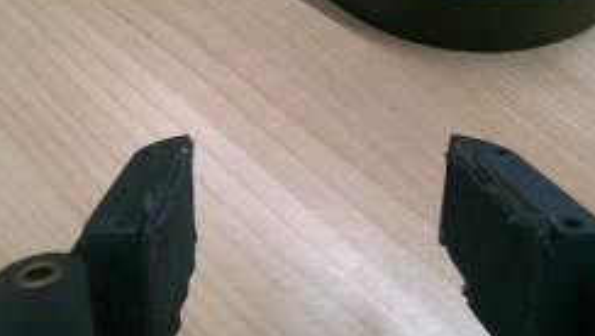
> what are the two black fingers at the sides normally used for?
they're used to grip and hold things by closing together.
> How much distance separates the camera from the spot at (513, 6) (mm)? No need to be exact. Just the number.
179
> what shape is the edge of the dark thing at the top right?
curved, like part of a circle
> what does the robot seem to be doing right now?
it's holding its gripper open over a wooden surface with nothing between the fingers, so the exact task isn't clear.
